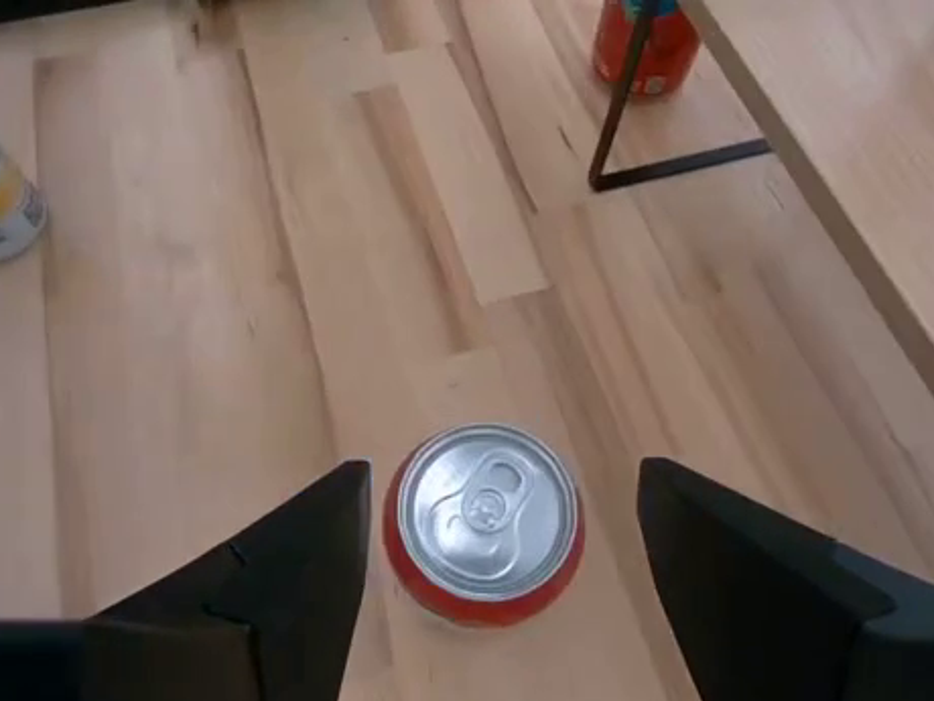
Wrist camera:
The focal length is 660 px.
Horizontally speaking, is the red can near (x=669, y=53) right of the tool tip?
Yes.

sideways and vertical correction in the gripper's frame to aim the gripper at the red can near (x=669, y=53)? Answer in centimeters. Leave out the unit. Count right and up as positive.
(12.3, 9.7)

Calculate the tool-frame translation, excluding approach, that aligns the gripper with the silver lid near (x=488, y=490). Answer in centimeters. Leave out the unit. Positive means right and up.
(0.1, -4.8)

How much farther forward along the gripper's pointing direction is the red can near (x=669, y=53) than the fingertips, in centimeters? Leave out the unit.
35.0

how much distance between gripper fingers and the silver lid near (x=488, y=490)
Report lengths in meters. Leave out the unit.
0.093

